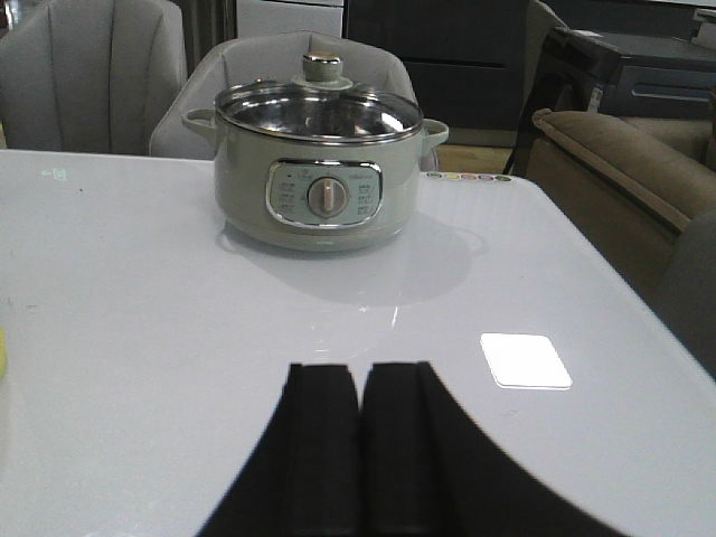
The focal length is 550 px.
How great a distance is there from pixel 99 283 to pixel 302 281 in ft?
0.656

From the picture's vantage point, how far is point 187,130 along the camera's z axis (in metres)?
0.917

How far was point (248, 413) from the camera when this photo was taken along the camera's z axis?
40.9cm

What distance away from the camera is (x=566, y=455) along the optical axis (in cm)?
40.6

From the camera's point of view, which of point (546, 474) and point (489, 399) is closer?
point (546, 474)

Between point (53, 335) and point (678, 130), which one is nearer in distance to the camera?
point (53, 335)

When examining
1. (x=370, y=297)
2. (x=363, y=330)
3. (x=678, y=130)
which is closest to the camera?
(x=363, y=330)

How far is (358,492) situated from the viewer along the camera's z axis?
8.3 centimetres

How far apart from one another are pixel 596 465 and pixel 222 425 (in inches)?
10.67

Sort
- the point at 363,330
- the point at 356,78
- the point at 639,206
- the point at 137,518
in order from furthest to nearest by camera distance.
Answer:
the point at 639,206 > the point at 356,78 > the point at 363,330 > the point at 137,518

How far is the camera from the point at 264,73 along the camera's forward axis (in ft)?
3.234

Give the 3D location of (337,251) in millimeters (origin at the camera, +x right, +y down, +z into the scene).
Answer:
(-19, -5, 618)

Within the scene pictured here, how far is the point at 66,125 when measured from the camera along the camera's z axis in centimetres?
148.4

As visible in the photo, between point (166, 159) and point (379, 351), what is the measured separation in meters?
0.531

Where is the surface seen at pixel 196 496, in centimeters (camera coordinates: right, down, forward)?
(-10.0, 15.2, 35.0)

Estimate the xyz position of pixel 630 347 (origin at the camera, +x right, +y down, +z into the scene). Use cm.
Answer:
(26.2, 8.7, 52.8)

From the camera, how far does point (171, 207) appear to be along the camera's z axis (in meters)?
0.708

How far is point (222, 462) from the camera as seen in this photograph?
1.221 feet

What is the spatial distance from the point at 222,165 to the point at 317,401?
1.765 feet

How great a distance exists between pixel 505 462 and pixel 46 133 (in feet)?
5.446

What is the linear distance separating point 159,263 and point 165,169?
10.83 inches

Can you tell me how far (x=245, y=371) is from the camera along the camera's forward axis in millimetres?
449

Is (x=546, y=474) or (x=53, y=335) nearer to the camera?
(x=546, y=474)
